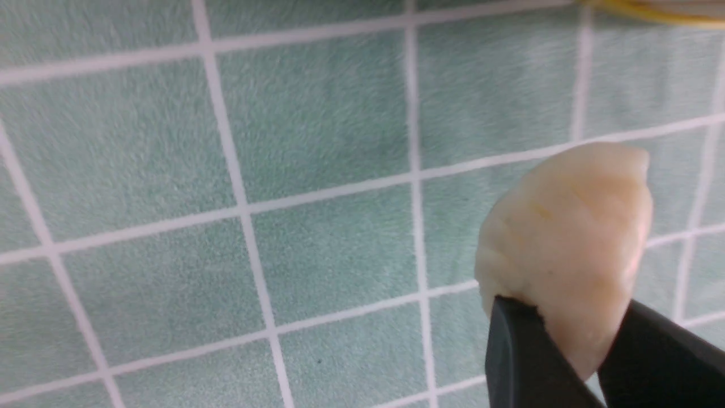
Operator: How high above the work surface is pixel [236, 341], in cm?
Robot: 0.0 cm
